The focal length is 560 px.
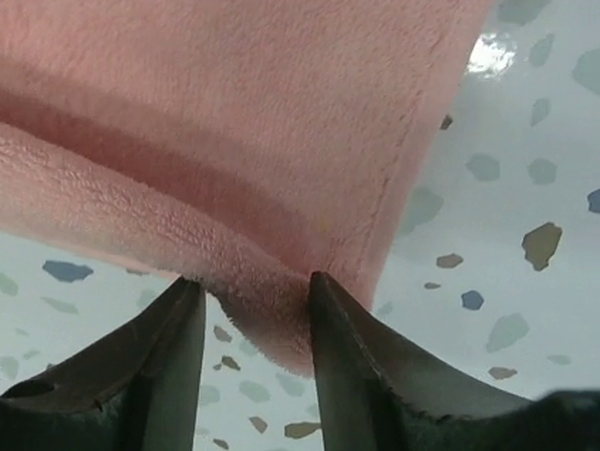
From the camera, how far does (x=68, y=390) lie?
2.75 inches

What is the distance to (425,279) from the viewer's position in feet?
0.644

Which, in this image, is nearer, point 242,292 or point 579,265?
point 242,292

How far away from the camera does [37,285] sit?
0.704ft

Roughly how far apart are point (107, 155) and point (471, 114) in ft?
0.333

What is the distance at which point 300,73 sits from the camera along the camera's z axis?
145 millimetres

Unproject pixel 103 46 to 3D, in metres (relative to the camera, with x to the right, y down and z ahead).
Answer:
(-0.050, -0.046, 0.139)

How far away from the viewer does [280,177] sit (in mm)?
159

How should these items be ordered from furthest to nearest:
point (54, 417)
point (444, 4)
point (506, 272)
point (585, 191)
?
1. point (506, 272)
2. point (585, 191)
3. point (444, 4)
4. point (54, 417)

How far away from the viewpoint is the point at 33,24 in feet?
0.443

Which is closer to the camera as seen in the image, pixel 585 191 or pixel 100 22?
pixel 100 22

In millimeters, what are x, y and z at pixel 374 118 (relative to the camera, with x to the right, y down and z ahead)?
(20, -29, 151)

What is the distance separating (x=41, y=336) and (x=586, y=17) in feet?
0.744

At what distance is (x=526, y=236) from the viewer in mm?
182

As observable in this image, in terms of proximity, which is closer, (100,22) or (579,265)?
(100,22)

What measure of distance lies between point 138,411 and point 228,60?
0.098 meters

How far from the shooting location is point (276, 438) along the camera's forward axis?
10.55 inches

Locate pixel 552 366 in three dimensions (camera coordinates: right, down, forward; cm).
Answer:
(9.5, 5.3, 21.9)

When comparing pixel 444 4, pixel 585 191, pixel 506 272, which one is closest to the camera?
pixel 444 4

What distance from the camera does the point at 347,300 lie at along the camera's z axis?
4.70 inches

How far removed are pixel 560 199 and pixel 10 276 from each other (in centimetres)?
19.8

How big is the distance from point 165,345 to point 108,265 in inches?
4.79

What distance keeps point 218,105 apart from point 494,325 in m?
0.129
